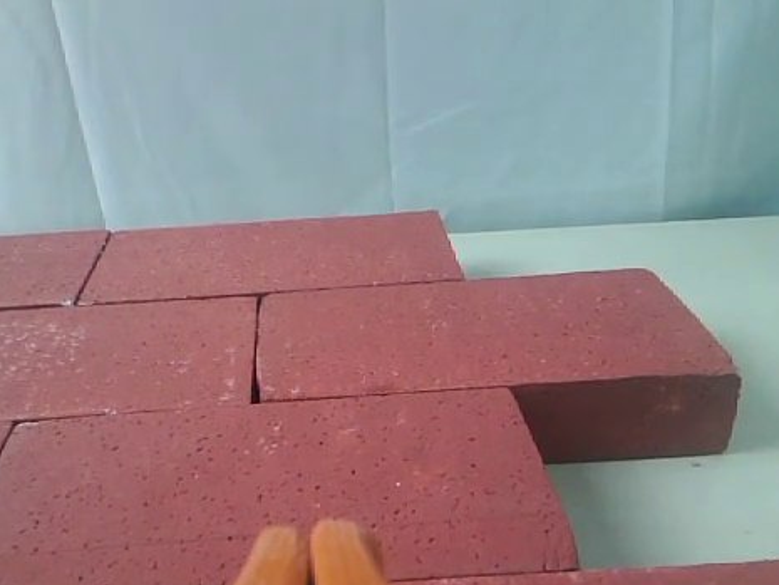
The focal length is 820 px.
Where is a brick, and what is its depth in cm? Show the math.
Position in the image: (612, 367)
Edges: (260, 384), (729, 358)
Span in the image = sqrt((729 - 260)**2 + (384 - 358)**2) = 470 px
Actual span ~ 22.8 cm
Depth = focal length * actual span / span in the image = 820 * 22.8 / 470 = 39.8 cm
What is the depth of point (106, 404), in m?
0.401
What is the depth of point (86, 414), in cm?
39.6
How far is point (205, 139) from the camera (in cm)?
66.7
